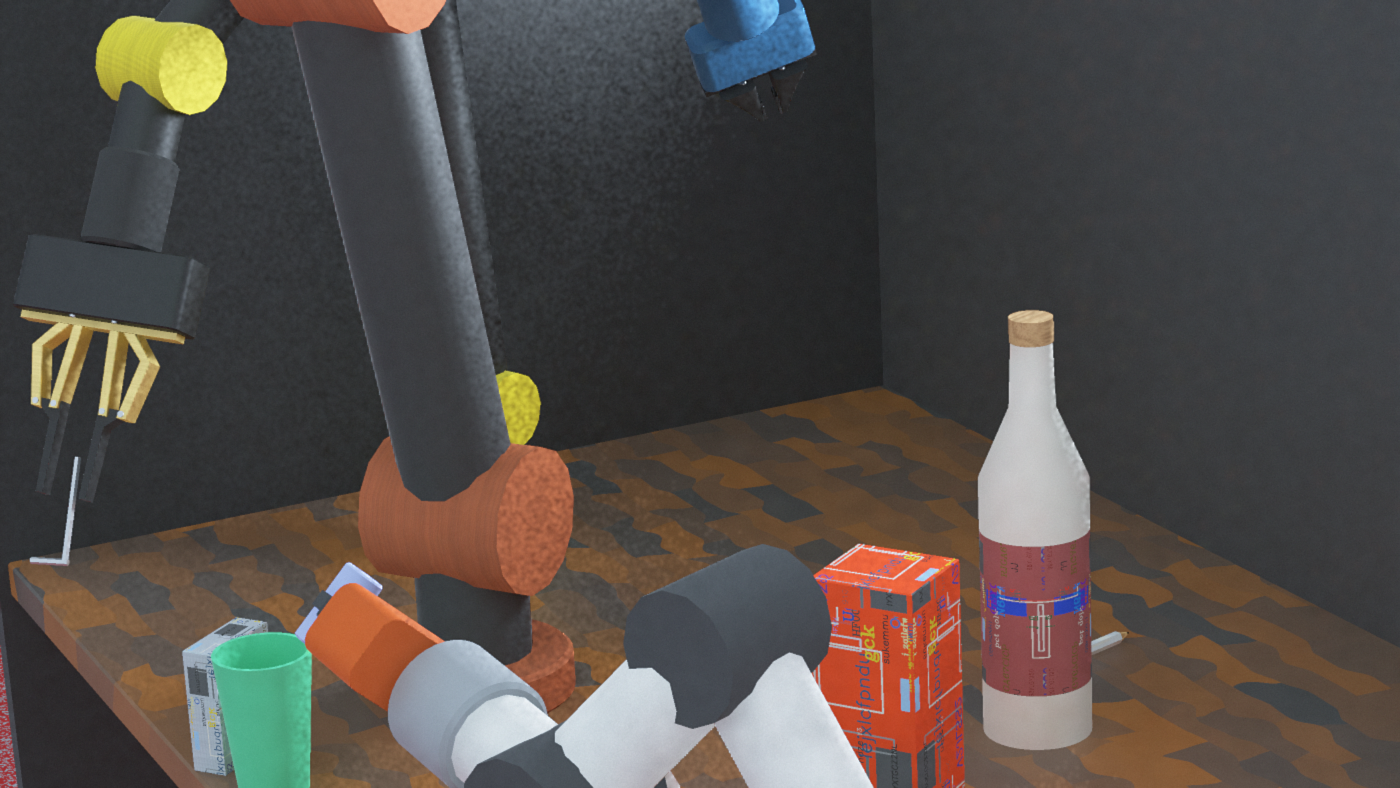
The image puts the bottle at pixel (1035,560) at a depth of 2.2 m.
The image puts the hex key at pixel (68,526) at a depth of 2.3 m.
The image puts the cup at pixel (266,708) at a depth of 2.2 m.
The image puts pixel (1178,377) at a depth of 2.6 m.
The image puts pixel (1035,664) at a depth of 2.2 m.
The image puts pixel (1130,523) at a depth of 2.7 m.
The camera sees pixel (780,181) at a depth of 2.9 m.
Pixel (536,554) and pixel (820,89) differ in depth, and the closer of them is pixel (536,554).
